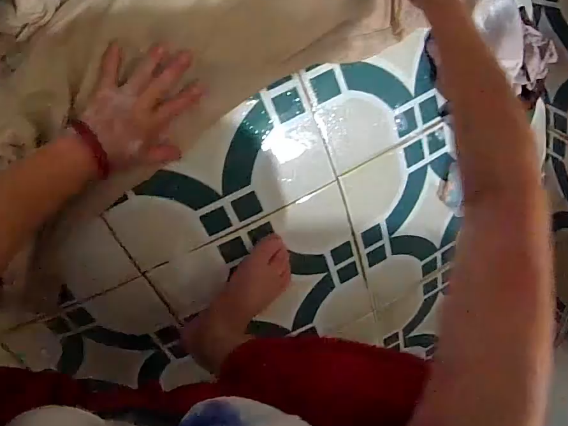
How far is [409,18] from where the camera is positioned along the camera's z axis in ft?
1.472

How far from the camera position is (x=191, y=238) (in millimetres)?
512

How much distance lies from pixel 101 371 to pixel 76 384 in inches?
8.33

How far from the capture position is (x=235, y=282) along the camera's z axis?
0.536 m

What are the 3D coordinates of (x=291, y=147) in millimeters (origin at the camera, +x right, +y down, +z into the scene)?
(11, -81, 491)

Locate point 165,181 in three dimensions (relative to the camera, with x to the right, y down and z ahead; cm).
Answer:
(-14.4, -3.8, 45.7)

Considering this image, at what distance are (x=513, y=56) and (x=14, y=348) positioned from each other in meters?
0.867

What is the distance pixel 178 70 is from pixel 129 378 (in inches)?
19.28

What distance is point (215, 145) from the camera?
456 millimetres

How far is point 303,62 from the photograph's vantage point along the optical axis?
1.444 ft

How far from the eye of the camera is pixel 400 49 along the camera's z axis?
46.3 cm

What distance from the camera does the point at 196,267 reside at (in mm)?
534

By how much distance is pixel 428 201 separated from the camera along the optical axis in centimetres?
60.7

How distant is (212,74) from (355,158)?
226mm

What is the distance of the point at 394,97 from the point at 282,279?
11.65 inches

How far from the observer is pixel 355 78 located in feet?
1.546

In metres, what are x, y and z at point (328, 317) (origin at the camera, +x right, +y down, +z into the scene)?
(0.085, 0.185, 0.679)
